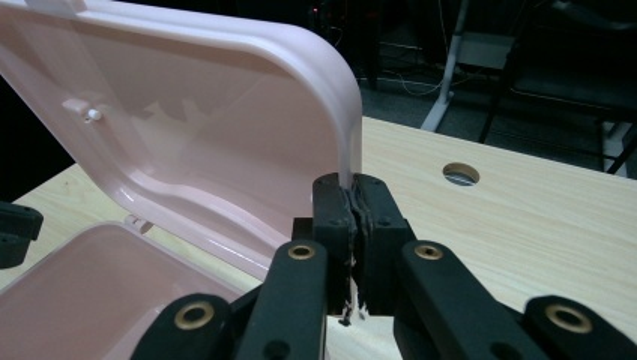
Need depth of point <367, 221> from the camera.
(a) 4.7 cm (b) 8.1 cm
b
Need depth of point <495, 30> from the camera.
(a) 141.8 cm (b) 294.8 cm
a
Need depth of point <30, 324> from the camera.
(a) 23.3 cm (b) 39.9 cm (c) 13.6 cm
a
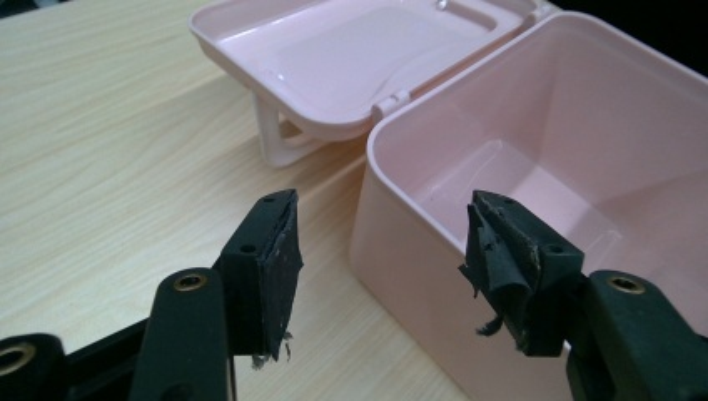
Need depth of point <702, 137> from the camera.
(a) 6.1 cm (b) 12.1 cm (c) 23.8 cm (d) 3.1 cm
c
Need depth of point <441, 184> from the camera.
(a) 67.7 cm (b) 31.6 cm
b
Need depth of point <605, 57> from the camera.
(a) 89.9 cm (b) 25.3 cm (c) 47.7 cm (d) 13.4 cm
b
